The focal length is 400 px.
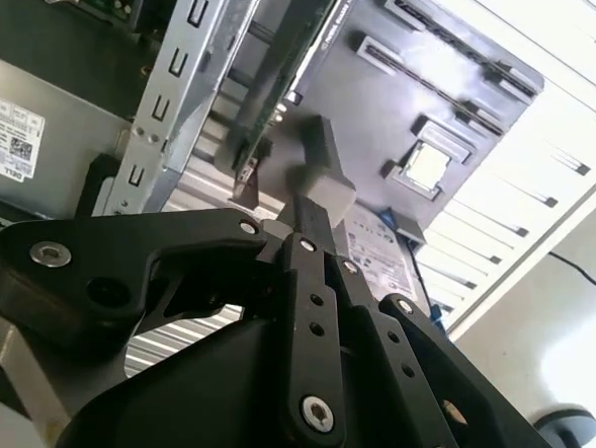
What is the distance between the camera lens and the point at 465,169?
37.0cm

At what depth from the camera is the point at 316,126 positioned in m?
0.345

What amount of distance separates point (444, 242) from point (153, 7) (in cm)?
34.9

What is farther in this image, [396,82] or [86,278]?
[396,82]

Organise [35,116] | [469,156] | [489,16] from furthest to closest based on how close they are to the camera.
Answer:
[469,156] → [489,16] → [35,116]

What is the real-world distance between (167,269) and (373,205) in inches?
12.50

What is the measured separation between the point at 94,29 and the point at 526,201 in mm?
404

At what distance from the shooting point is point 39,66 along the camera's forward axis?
194mm

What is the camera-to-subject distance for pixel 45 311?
0.063 meters

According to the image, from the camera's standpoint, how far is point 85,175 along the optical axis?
21.3 cm

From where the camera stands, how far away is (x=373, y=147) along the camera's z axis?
0.358 metres

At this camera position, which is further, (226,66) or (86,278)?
(226,66)

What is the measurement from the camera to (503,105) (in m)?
0.340

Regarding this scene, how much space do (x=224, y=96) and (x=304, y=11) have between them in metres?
0.094

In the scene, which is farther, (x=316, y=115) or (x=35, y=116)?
(x=316, y=115)

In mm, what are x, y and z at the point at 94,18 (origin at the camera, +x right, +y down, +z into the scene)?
(-151, -152, 292)

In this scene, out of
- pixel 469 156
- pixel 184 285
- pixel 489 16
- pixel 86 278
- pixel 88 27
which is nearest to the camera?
pixel 86 278

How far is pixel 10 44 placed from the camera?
7.75 inches

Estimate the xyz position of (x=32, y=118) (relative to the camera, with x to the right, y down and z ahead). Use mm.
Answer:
(-133, -53, 197)

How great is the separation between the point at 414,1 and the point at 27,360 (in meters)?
0.320

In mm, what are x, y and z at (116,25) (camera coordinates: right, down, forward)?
(-140, -153, 305)

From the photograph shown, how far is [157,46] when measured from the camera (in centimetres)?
31.4

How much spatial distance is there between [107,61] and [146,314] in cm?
21.0
